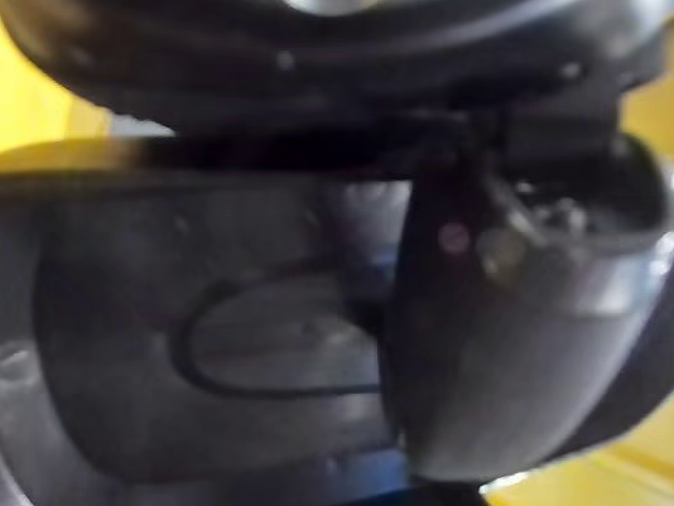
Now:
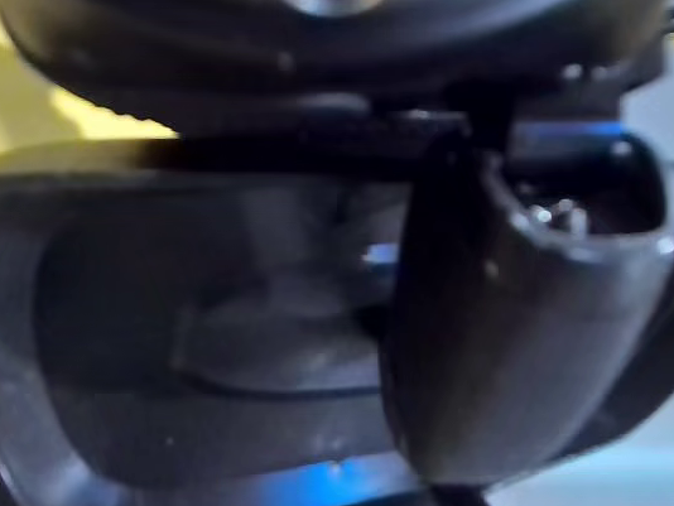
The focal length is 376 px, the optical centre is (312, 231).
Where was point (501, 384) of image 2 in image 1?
on the gripper
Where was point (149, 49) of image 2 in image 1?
on the gripper
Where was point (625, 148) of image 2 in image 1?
on the gripper
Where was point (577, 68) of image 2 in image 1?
on the gripper
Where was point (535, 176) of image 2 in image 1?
on the gripper
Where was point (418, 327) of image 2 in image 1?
on the gripper
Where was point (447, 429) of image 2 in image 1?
on the gripper
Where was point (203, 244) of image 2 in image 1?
moved
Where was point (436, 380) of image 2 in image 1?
on the gripper
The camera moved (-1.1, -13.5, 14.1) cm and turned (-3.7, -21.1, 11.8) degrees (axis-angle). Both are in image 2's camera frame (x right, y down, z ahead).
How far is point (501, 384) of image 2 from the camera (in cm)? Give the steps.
In image 1: it moves with the camera, so can't triangulate
Estimated depth ~ 6.4 cm
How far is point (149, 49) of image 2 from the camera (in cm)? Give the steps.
In image 1: it moves with the camera, so can't triangulate
Estimated depth ~ 5.1 cm
